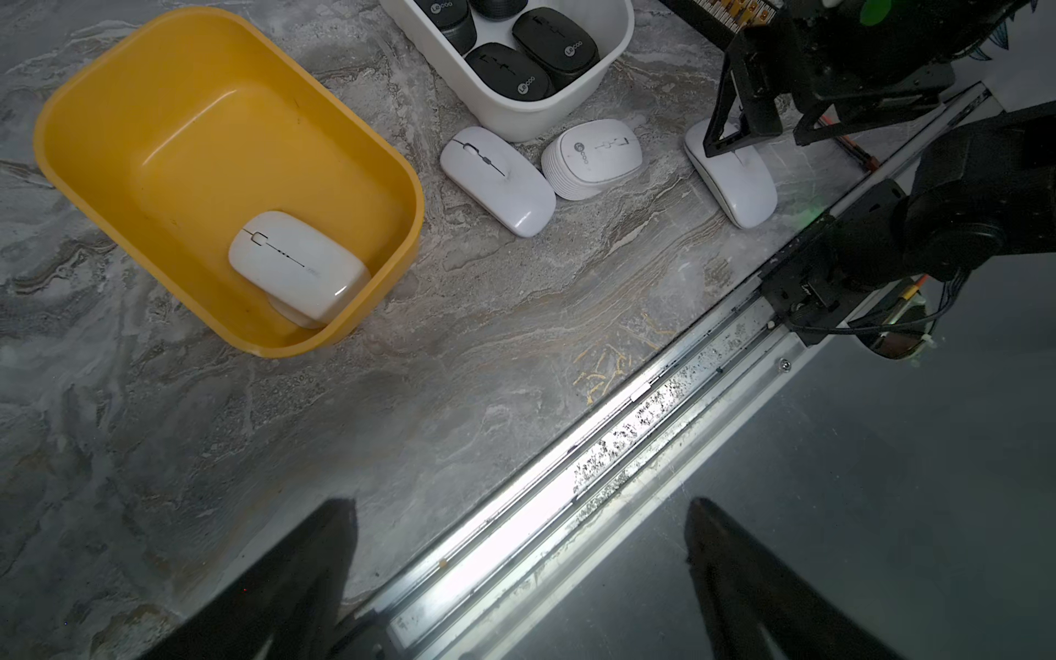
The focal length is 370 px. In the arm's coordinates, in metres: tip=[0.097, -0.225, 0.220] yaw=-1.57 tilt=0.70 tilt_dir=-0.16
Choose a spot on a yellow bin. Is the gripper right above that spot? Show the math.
Yellow bin: at (192, 133)
Going straight down, the gripper lands at: (485, 440)
Gap right in the image ≈ -0.256 m
Gap up in the image ≈ 0.239 m
Image right, in the arm's axes = (cos(yaw), sin(yaw)) = (cos(-1.57), sin(-1.57)) = (0.001, -1.000)
Image up, in the arm's axes = (-sin(yaw), cos(yaw)) = (1.000, 0.001)
Move = gap right × image right + gap up × image up = -0.256 × (0.001, -1.000) + 0.239 × (1.000, 0.001) = (0.239, 0.256) m
Goal = tip + move = (0.097, -0.225) + (0.239, 0.256) = (0.336, 0.031) m
Distance to move = √(0.239² + 0.256²) = 0.350 m
Lined up (within 0.02 m)? 0.350 ≥ 0.02, so no
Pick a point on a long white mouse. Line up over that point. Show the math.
Long white mouse: at (309, 273)
Going straight down, the gripper lands at: (485, 440)
Gap right in the image ≈ -0.135 m
Gap up in the image ≈ 0.117 m
Image right, in the arm's axes = (cos(yaw), sin(yaw)) = (cos(-1.57), sin(-1.57)) = (0.001, -1.000)
Image up, in the arm's axes = (-sin(yaw), cos(yaw)) = (1.000, 0.001)
Move = gap right × image right + gap up × image up = -0.135 × (0.001, -1.000) + 0.117 × (1.000, 0.001) = (0.117, 0.135) m
Goal = tip + move = (0.097, -0.225) + (0.117, 0.135) = (0.214, -0.090) m
Distance to move = √(0.117² + 0.135²) = 0.179 m
Already lined up (within 0.02 m)? 0.179 ≥ 0.02, so no
